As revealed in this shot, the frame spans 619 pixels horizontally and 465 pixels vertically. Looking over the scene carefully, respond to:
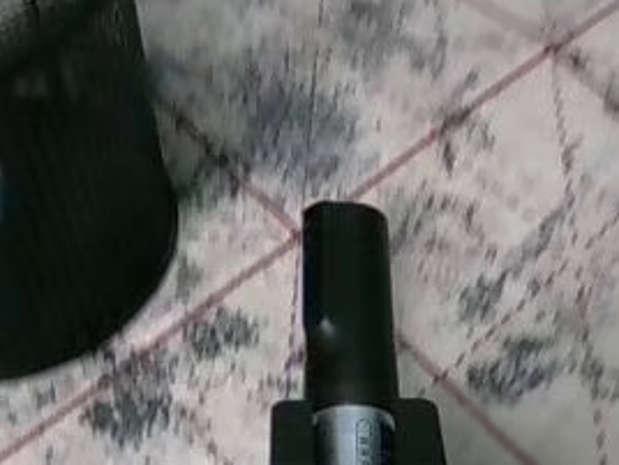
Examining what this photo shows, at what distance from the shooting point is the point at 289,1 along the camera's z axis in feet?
0.923

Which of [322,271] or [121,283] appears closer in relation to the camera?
[322,271]

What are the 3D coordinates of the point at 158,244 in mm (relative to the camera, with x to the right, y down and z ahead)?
(-36, 2, 220)

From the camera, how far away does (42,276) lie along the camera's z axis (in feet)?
0.614

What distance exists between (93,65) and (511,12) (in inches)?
6.32

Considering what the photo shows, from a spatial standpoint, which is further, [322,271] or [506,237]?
[506,237]

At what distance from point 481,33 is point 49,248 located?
15.3 cm

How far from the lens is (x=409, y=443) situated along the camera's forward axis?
0.518ft

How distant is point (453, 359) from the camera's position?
0.710 feet

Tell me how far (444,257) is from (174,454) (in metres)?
0.081

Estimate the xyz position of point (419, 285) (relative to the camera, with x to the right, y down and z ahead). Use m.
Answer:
(0.027, 0.013, 0.227)

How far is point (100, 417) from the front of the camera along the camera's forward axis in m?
0.208

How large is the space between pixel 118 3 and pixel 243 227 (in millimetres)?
86

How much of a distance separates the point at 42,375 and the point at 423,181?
4.22 inches

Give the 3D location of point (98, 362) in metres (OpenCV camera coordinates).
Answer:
(-0.049, 0.030, 0.215)

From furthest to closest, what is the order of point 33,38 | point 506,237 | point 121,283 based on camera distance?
1. point 506,237
2. point 121,283
3. point 33,38

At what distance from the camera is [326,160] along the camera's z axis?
9.72 inches

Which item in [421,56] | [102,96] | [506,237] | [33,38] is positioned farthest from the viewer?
[421,56]

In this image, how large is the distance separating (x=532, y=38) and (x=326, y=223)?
5.02 inches

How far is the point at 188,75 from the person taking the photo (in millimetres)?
264

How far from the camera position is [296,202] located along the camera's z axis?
24.0cm

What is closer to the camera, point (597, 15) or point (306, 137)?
point (306, 137)

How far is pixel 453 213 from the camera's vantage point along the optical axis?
238 mm
